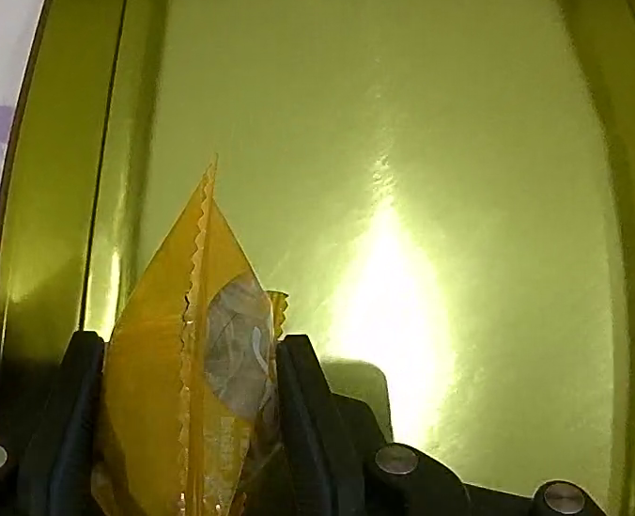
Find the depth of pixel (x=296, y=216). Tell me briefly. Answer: The camera is separated from pixel (x=296, y=216) by 14.8 centimeters.
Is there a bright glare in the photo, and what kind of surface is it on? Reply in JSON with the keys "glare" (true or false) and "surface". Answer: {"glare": true, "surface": "shiny yellow-green surface"}
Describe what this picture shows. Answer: A black gripper holds a yellow-orange packet with a clear patch in front of a shiny yellow-green surface.
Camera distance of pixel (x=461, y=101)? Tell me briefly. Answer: Seen from the camera, pixel (x=461, y=101) lies at a depth of 15.7 centimeters.
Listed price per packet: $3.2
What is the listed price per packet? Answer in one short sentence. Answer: The listed price per packet is $3.2.
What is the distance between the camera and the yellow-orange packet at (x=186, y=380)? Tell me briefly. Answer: The yellow-orange packet at (x=186, y=380) is at a depth of 9.0 centimeters.
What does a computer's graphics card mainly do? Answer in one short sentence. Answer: It produces the images that are shown on the screen.
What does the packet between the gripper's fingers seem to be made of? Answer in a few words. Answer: Thin, flexible plastic film
